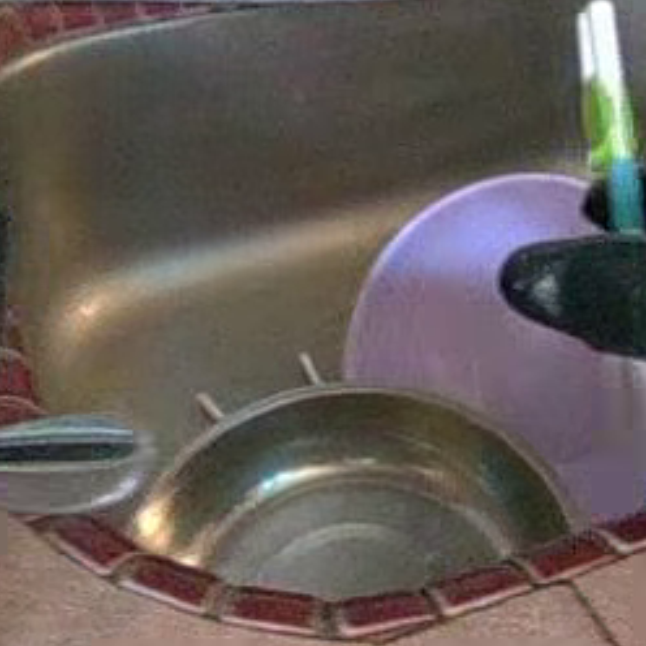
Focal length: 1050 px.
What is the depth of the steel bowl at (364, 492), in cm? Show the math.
Actual size ≈ 14.7 cm
Opposite edges: (149, 492), (558, 492)
Apparent size = 558 - 149 = 409 px
Depth = focal length · actual size / apparent size = 1050 · 14.7 / 409 = 37.7 cm
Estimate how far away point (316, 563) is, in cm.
36.5
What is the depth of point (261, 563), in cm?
36.4
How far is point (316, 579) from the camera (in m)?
0.36
